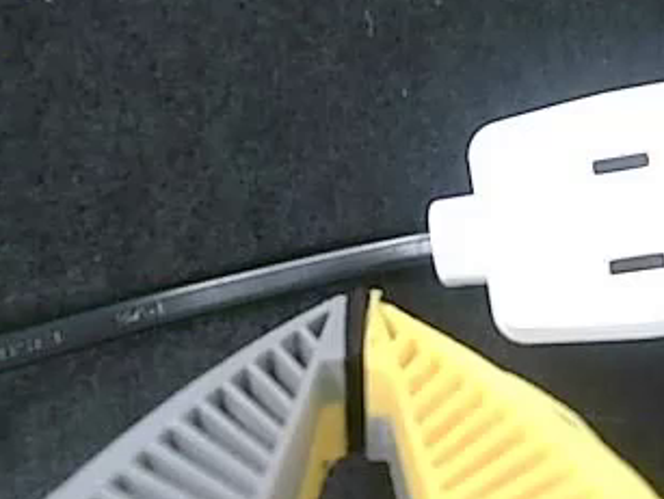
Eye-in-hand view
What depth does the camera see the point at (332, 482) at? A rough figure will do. ~14 cm
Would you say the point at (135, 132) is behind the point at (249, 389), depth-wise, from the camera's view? Yes
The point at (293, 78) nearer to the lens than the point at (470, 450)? No
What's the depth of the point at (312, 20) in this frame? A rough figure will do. ~14 cm
